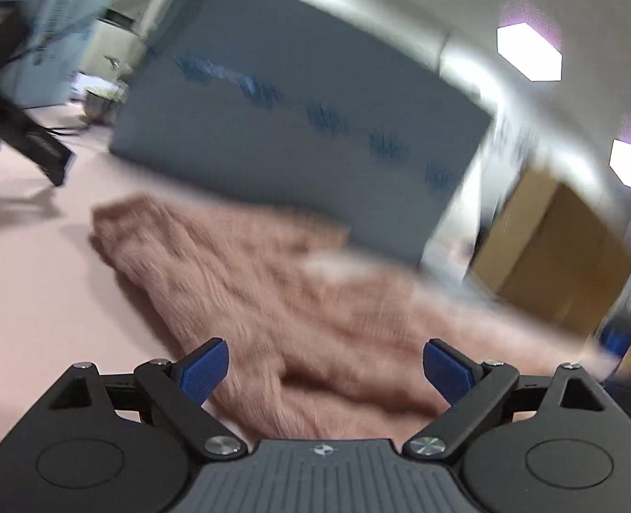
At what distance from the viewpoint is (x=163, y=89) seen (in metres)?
0.371

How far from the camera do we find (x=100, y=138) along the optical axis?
16.91 inches

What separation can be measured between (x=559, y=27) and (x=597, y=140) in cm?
230.7

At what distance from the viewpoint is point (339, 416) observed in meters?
0.177

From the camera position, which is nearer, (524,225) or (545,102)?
(524,225)

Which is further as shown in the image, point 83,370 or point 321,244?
point 321,244

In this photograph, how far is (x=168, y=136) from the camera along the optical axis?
399 mm

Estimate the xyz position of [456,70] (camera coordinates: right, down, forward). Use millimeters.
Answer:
(1732, -2320, 3660)

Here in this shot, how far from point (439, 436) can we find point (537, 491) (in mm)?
24

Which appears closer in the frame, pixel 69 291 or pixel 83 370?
pixel 83 370

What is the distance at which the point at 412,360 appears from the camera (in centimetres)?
26.4

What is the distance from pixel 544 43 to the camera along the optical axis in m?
2.323

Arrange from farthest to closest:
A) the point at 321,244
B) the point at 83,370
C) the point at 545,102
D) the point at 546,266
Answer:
the point at 545,102 → the point at 546,266 → the point at 321,244 → the point at 83,370

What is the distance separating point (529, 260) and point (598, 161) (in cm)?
543.2

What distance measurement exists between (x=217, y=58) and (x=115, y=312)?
32.9 cm

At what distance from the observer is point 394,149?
0.437m

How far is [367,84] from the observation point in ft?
1.310

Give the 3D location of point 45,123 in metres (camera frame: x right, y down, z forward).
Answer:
(-0.411, -0.203, 0.383)

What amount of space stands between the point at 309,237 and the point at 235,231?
0.114 metres

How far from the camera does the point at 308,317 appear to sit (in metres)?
0.261

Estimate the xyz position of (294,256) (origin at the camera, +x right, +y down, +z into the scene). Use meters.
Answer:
(-0.023, 0.000, 0.373)

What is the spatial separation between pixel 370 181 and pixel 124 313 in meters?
0.352

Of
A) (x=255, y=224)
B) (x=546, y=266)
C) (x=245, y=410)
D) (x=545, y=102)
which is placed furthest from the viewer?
(x=545, y=102)
